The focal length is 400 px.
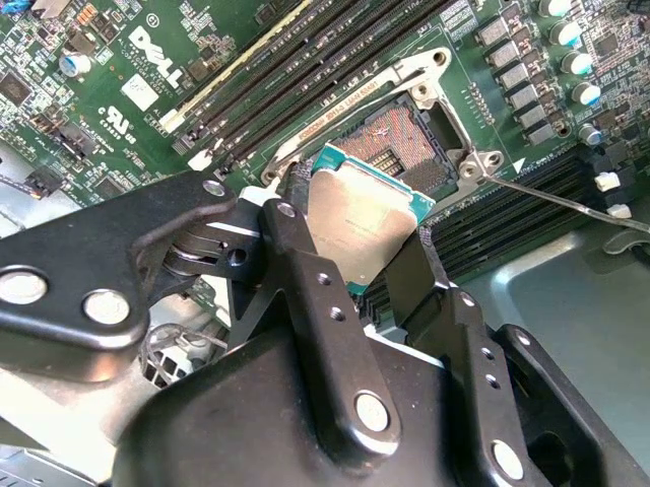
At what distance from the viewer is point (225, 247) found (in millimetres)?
105

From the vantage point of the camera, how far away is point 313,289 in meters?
0.080

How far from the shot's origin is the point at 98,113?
0.622 ft

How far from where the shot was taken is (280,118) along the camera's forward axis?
0.605 feet

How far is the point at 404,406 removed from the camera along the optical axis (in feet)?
0.241

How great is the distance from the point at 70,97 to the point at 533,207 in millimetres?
236

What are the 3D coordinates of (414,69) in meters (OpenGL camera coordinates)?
(0.039, 0.074, -0.173)

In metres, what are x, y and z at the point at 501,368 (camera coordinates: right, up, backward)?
(0.040, -0.029, -0.090)

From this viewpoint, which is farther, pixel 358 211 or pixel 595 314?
pixel 595 314

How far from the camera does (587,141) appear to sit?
18.3 cm

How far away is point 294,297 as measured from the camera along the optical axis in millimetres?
80

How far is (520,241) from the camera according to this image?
0.223 metres

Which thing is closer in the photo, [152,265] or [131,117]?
[152,265]

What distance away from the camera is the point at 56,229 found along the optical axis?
0.068 metres

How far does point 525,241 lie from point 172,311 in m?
0.235

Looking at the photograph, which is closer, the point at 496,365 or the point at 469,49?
the point at 496,365

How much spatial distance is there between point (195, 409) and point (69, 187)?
0.204 metres

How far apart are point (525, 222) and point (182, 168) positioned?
18.4 centimetres

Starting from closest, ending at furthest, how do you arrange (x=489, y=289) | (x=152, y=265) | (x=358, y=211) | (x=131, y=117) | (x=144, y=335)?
(x=144, y=335) → (x=152, y=265) → (x=358, y=211) → (x=131, y=117) → (x=489, y=289)

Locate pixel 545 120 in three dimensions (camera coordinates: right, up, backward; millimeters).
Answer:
(103, 56, -184)

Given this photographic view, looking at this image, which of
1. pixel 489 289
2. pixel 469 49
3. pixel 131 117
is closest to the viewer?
pixel 469 49

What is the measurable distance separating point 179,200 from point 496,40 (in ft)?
0.483

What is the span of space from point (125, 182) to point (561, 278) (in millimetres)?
235
